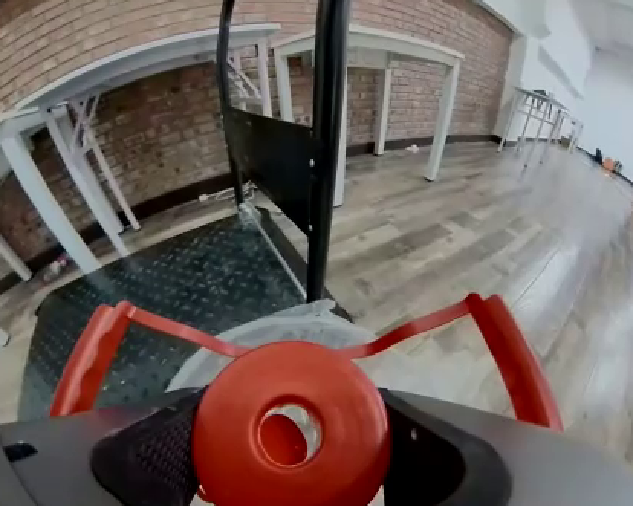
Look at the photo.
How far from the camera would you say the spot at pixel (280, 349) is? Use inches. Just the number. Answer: 3.1
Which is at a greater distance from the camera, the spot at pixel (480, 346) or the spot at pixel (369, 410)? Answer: spot at pixel (480, 346)
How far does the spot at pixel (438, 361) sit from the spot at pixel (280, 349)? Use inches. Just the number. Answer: 25.5
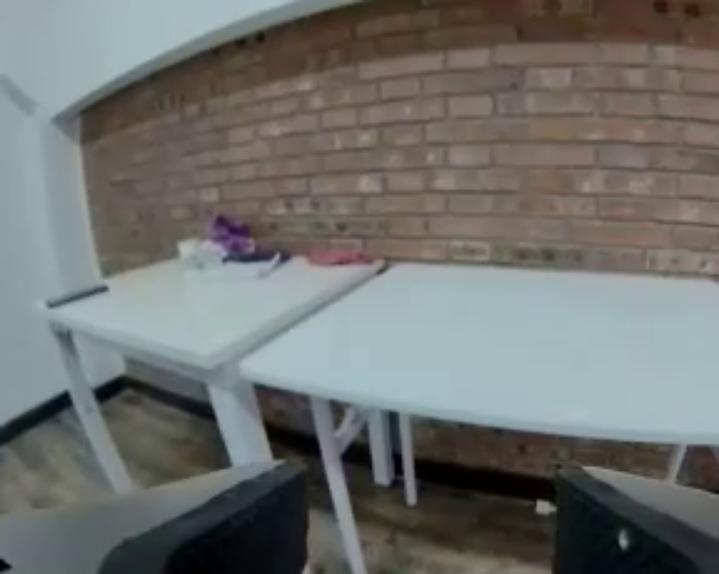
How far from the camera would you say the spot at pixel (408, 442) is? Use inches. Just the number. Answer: 40.1
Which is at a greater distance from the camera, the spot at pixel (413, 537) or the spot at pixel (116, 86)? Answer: spot at pixel (116, 86)
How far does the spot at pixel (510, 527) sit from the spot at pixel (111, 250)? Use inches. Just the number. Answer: 78.7
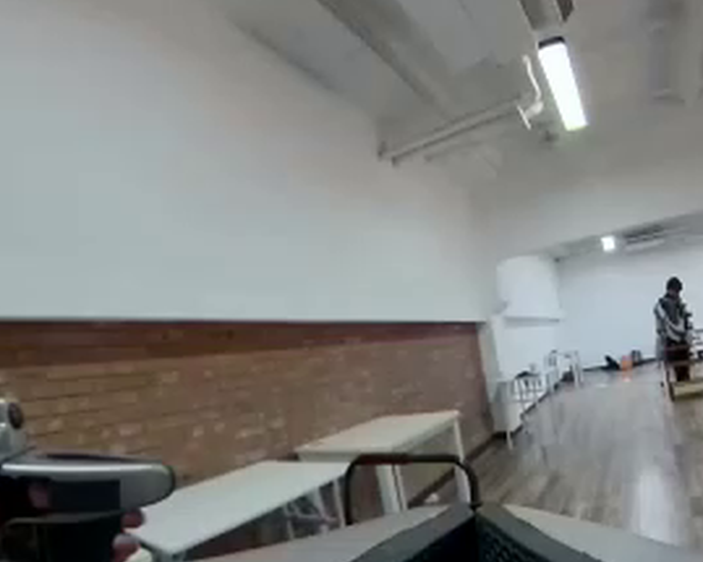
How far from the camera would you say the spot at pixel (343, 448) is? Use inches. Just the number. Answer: 71.0
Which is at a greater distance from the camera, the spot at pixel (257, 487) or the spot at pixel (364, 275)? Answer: spot at pixel (364, 275)
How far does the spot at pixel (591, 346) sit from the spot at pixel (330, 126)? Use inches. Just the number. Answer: 188.5
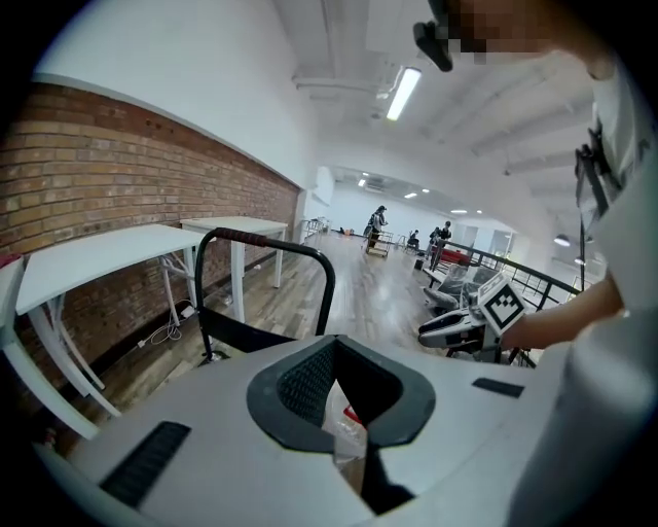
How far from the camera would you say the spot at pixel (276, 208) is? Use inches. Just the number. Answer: 95.8
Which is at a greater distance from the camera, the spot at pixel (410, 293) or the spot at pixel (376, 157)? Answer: spot at pixel (376, 157)
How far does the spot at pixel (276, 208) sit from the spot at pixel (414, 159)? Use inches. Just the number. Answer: 126.1
